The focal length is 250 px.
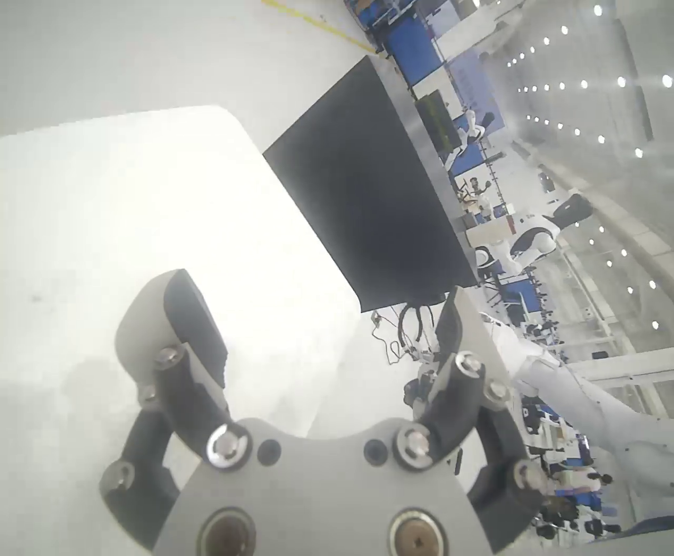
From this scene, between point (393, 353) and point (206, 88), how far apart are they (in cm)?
229.4

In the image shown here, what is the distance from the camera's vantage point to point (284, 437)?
0.198 ft

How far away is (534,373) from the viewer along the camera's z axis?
496 millimetres

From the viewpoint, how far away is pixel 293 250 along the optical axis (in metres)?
0.574

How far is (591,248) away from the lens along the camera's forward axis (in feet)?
18.077

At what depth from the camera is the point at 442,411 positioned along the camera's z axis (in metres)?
0.070

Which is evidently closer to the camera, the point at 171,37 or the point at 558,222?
the point at 171,37

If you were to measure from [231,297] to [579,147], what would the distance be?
8.502 meters

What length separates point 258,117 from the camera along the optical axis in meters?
1.727

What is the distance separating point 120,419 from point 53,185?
0.963 ft

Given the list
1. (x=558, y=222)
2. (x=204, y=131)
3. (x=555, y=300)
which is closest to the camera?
(x=204, y=131)

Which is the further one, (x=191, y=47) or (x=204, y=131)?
(x=191, y=47)

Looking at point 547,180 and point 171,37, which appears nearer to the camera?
point 171,37

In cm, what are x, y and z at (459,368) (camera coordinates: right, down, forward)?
(4.2, 2.9, 7.9)

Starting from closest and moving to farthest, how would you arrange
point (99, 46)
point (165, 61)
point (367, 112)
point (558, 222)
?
1. point (367, 112)
2. point (99, 46)
3. point (165, 61)
4. point (558, 222)

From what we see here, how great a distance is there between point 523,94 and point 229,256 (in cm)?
812.9

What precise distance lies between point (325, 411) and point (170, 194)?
4.668ft

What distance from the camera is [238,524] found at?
4.8 centimetres

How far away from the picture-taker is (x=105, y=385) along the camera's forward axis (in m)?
0.272

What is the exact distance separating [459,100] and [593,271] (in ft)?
16.387

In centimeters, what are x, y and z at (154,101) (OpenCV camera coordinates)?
(-84.1, -85.3, 115.4)

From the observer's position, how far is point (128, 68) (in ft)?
3.586

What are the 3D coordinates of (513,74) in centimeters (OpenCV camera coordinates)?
(427.9, -468.5, 535.7)
